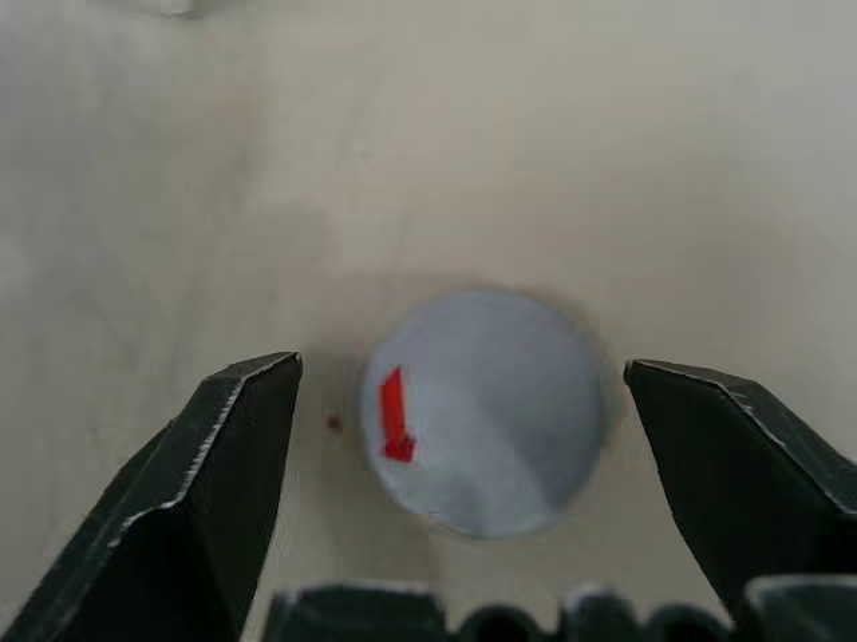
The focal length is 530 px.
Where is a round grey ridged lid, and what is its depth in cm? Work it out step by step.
Location: (480, 395)
Edge pixels: (481, 290), (481, 535)
Span in pixels = 535 - 290 = 245 px
True span ~ 4.6 cm
Depth = focal length * true span / span in pixels = 530 * 4.6 / 245 = 10.0 cm
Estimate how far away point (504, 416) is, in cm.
9.7
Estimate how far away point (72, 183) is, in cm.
12.0
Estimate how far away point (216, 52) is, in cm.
13.0
